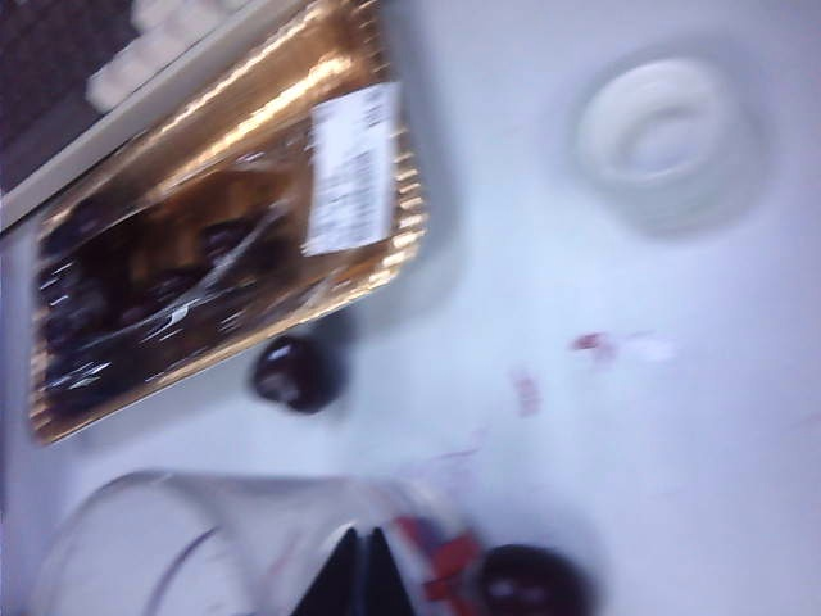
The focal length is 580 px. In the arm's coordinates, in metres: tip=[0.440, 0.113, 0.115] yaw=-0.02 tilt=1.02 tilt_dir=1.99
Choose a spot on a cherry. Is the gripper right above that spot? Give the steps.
Cherry: pixel (533, 584)
Spot straight below the gripper: (562, 526)
Gap right in the image ≈ -0.001 m
Gap up in the image ≈ -0.013 m
Image right, in the arm's axes = (cos(yaw), sin(yaw)) = (cos(-0.02), sin(-0.02)) = (1.000, -0.020)
Image up, in the arm's axes = (-sin(yaw), cos(yaw)) = (0.020, 1.000)
Move = gap right × image right + gap up × image up = -0.001 × (1.000, -0.020) + (-0.013) × (0.020, 1.000) = (-0.001, -0.013) m
New position = tip + move = (0.440, 0.113) + (-0.001, -0.013) = (0.439, 0.100) m
Distance to move = √((-0.001)² + (-0.013)²) = 0.013 m
Lined up (within 0.02 m)? 0.013 < 0.02, so yes
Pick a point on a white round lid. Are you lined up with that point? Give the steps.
White round lid: pixel (667, 135)
Spot straight below the gripper: (562, 526)
Gap right in the image ≈ 0.041 m
Gap up in the image ≈ 0.107 m
Image right, in the arm's axes = (cos(yaw), sin(yaw)) = (cos(-0.02), sin(-0.02)) = (1.000, -0.020)
Image up, in the arm's axes = (-sin(yaw), cos(yaw)) = (0.020, 1.000)
Move = gap right × image right + gap up × image up = 0.041 × (1.000, -0.020) + 0.107 × (0.020, 1.000) = (0.043, 0.106) m
New position = tip + move = (0.440, 0.113) + (0.043, 0.106) = (0.483, 0.219) m
Distance to move = √(0.043² + 0.106²) = 0.114 m
Lined up (within 0.02 m)? 0.114 ≥ 0.02, so no
